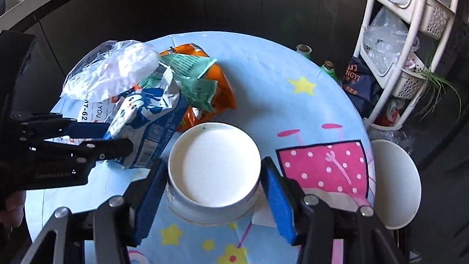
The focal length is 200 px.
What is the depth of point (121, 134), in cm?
16.2
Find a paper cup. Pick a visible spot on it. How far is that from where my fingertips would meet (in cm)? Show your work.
Where the fingertips would meet: pixel (215, 166), depth ~ 12.9 cm
Paper cup: pixel (214, 162), depth ~ 10.5 cm
Ahead = object depth - fingertip depth = 10.5 - 12.9 = -2.4 cm
Right of the fingertips ~ -0.1 cm
Down from the fingertips ~ -0.9 cm
Total distance = sqrt(ahead**2 + right**2 + down**2) = sqrt((-2.4)**2 + (-0.1)**2 + (-0.9)**2) = 2.6 cm
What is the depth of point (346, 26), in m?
0.856
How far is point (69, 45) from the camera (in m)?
0.545
